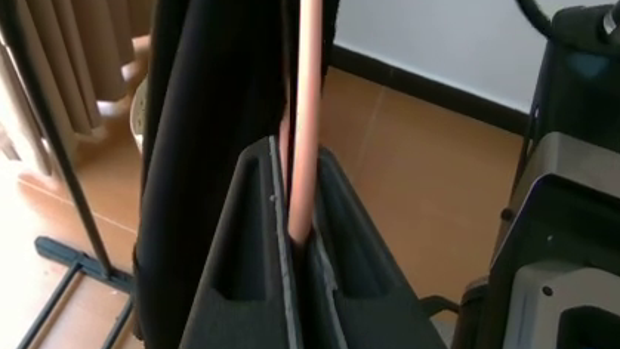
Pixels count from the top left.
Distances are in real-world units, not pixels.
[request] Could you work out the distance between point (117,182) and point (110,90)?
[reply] ~28cm.
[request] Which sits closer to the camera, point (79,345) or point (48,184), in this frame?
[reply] Point (79,345).
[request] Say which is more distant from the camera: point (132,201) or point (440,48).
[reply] Point (440,48).
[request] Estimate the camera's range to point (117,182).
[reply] ~129cm.
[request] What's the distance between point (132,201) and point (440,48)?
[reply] ~101cm.
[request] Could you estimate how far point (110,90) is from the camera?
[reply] ~134cm.
